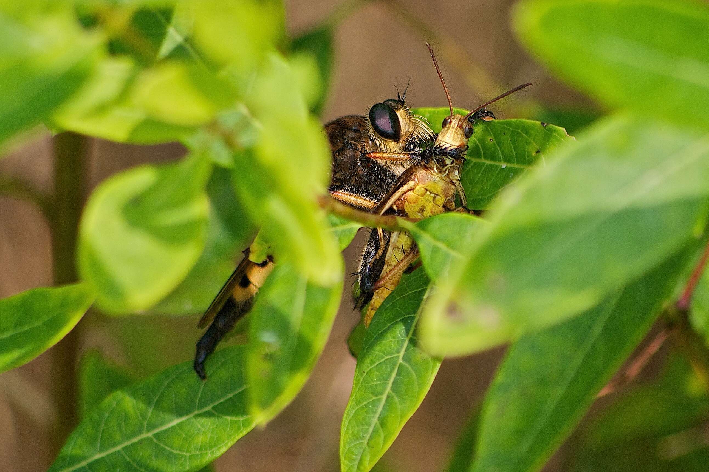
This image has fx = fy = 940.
Give me a length estimate for the robber fly seen at x=343, y=187.
A. 52 mm
B. 85 mm
C. 32 mm
C

How wide is the robber fly seen at x=343, y=187 from the gripper's point of view?
9 mm

In this picture, how far from the camera is the robber fly seen at x=343, y=187?
A. 92 mm
B. 142 mm
C. 38 mm
D. 59 mm
A

